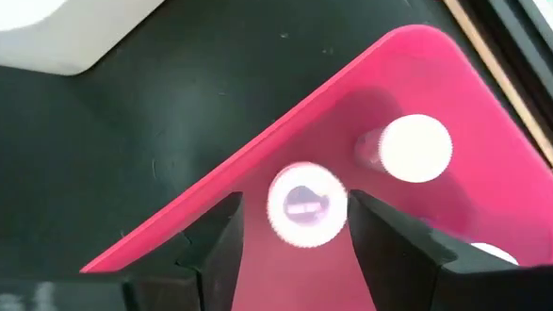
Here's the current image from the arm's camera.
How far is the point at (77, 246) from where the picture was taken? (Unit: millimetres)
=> 181
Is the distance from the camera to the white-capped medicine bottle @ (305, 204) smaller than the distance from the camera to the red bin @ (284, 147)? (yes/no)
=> Yes
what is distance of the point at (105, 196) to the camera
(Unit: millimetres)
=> 179
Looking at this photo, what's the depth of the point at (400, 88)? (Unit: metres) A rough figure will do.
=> 0.16
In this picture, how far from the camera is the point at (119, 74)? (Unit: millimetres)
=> 177
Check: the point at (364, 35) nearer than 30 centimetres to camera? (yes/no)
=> Yes
